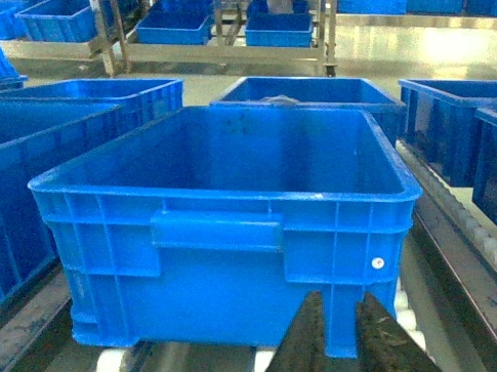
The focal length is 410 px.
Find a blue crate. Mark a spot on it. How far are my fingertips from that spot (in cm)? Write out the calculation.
Where the fingertips would meet: pixel (332, 309), depth ≈ 10.1 cm
Blue crate: pixel (230, 209), depth ≈ 31.9 cm
Ahead = object depth − fingertip depth = 31.9 − 10.1 = 21.8 cm
Right of the fingertips ≈ -6.0 cm
Down from the fingertips ≈ -2.8 cm
Distance = √(ahead² + right² + down²) = √(21.8² + (-6.0)² + (-2.8)²) = 22.8 cm
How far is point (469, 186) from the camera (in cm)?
79.0
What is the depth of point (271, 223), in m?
0.311
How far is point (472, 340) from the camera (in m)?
0.432
